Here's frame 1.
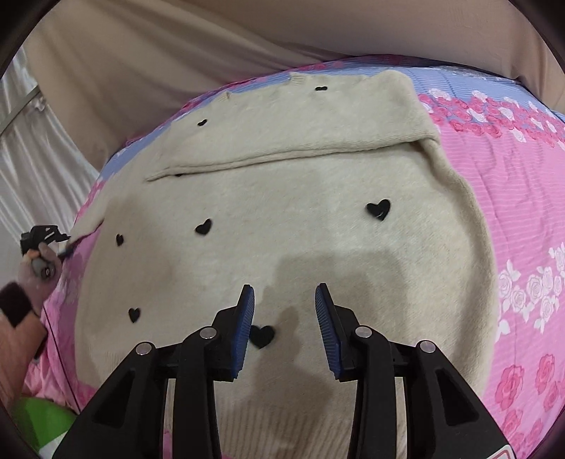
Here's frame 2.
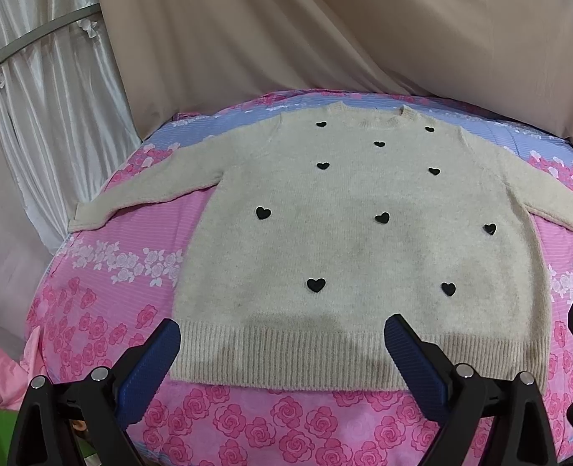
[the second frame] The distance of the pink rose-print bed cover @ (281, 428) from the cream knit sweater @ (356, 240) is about 223 mm.
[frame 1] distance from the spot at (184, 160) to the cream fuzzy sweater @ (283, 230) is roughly 221 mm
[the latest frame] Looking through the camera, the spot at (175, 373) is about 224 mm away.
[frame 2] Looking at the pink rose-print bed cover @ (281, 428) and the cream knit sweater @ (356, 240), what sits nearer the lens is the pink rose-print bed cover.
